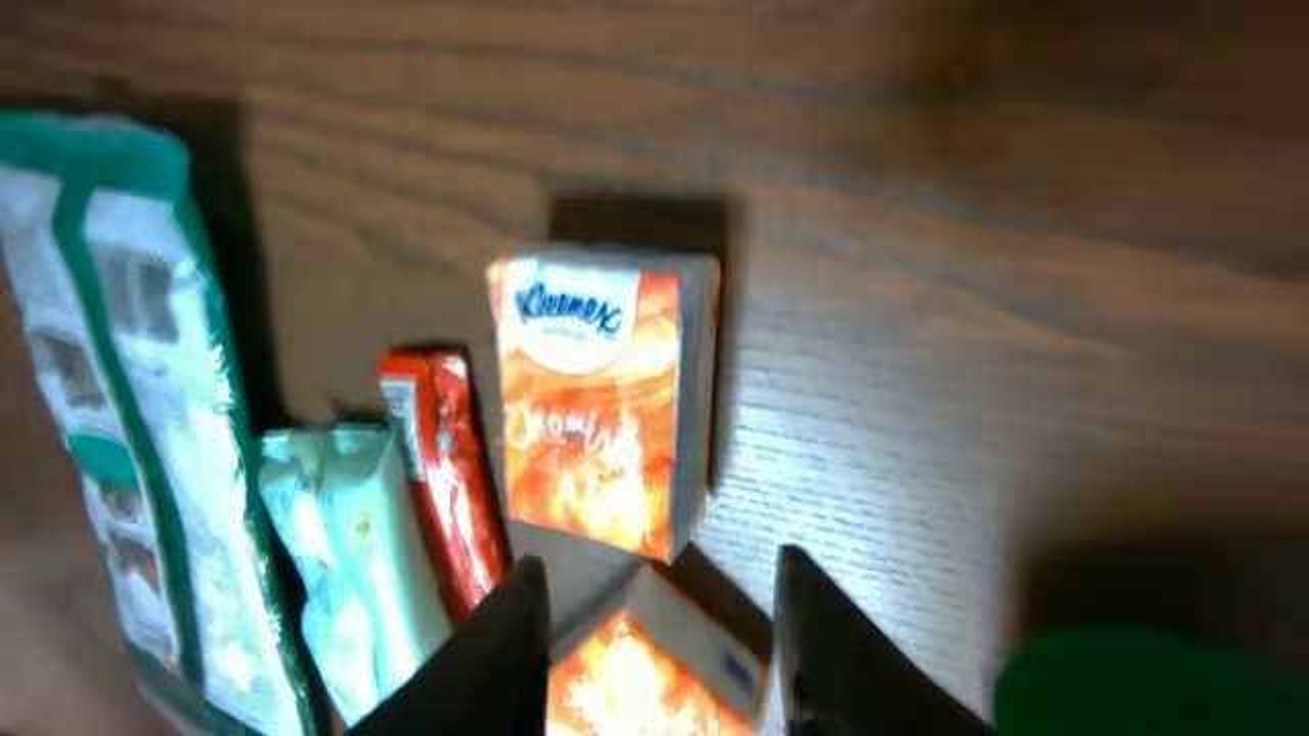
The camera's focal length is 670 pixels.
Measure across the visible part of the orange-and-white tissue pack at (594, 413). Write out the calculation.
Physical span ~ 7.1 cm
Endpoints: (588, 536), (604, 255)
Apparent span = sqrt((604 - 588)**2 + (536 - 255)**2) = 281 px
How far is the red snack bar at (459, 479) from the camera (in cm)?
22.6
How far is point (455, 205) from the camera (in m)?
0.19
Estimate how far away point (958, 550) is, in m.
0.17
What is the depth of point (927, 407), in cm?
15.8
